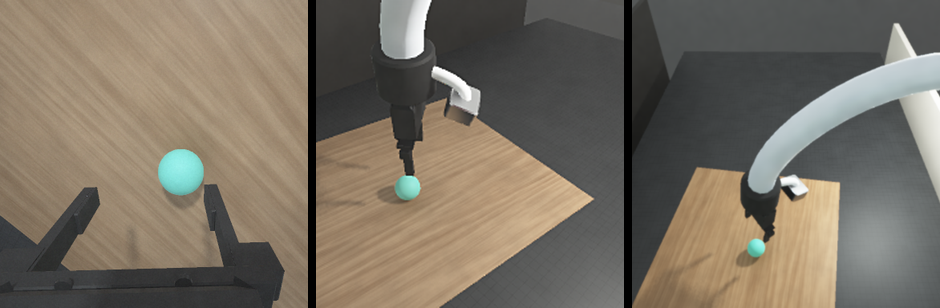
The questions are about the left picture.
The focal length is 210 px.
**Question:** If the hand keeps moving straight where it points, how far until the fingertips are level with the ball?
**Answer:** 0.038 m.

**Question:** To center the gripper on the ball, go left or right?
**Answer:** Right.

